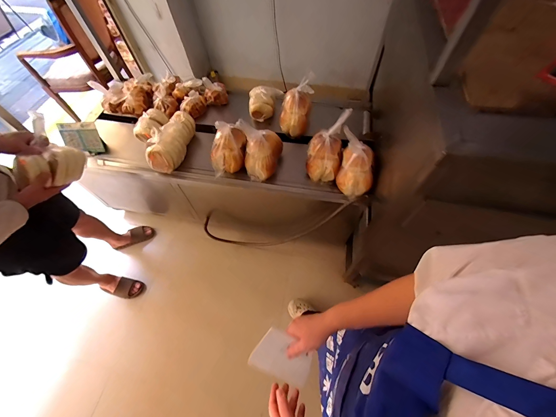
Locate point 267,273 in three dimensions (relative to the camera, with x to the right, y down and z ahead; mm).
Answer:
(-65, 397, 1479)

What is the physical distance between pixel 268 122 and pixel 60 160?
92.0cm

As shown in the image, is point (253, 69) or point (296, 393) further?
point (253, 69)

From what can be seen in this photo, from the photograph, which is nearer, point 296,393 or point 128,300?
point 296,393

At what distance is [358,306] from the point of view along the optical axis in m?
0.487

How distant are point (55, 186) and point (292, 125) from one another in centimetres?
93.2

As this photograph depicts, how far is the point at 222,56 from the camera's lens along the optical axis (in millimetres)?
1999

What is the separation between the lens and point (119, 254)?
1479mm

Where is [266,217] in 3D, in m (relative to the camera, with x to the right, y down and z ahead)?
(-0.060, 0.051, 1.321)

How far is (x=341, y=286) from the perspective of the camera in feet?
4.796

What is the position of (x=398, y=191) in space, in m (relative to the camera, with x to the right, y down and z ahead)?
(0.406, -0.058, 0.820)

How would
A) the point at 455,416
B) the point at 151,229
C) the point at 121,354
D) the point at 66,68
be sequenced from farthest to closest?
1. the point at 66,68
2. the point at 151,229
3. the point at 121,354
4. the point at 455,416

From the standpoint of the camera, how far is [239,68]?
207.4cm

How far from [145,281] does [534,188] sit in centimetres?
164.6

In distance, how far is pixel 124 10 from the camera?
1638 mm

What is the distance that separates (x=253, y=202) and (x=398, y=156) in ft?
2.322

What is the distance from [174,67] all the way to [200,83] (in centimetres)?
82.6

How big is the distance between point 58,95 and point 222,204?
171.6 cm

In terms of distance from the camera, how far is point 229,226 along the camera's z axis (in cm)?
144.4

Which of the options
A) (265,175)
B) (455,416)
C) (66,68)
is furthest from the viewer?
(66,68)

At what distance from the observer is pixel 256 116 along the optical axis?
1.264 meters

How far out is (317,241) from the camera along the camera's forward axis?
1420 millimetres

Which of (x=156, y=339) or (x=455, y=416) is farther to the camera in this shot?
(x=156, y=339)
